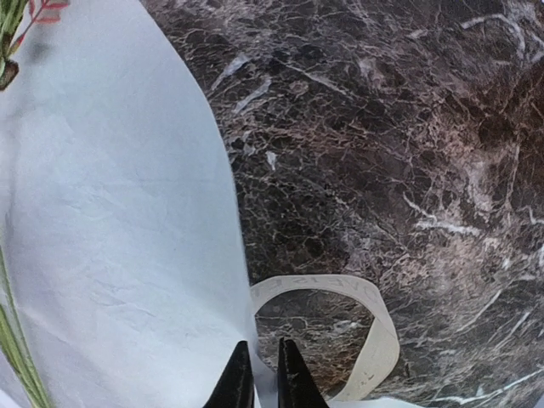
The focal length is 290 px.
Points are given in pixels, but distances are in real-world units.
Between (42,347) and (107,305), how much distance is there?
9.6 cm

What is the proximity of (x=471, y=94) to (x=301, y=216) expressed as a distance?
0.386 feet

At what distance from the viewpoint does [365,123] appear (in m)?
0.130

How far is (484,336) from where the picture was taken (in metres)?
0.155

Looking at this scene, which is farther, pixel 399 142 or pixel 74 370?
pixel 74 370

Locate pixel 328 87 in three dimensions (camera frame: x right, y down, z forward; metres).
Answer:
(0.030, -0.055, 0.128)

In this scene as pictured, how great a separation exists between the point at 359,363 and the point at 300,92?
16.0 cm

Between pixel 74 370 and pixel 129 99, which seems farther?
pixel 74 370

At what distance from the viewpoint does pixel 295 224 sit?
141 millimetres

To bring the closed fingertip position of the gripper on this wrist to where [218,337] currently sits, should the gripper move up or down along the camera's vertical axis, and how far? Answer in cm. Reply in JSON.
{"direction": "down", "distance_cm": 2.3}

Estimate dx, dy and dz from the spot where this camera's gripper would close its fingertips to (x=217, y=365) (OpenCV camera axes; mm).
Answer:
(-29, 44, 62)

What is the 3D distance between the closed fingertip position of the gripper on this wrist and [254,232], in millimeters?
62

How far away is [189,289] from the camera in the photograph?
0.148 m

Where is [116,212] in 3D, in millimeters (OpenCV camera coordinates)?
(-78, 4, 140)

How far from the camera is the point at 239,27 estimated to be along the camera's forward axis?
0.401 ft

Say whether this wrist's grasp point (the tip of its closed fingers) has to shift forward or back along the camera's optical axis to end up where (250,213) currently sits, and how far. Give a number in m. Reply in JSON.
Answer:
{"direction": "forward", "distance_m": 0.047}

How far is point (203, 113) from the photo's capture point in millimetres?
131

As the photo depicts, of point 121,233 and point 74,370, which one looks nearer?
point 121,233

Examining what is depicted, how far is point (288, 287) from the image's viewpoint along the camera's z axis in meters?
0.148

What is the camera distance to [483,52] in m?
0.119

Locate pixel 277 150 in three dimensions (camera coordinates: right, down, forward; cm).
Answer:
(0.6, -2.5, 13.4)

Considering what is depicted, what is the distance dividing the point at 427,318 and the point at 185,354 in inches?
5.90

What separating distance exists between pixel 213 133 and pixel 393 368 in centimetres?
18.1

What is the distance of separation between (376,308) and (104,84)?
192mm

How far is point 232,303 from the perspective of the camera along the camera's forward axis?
0.489 ft
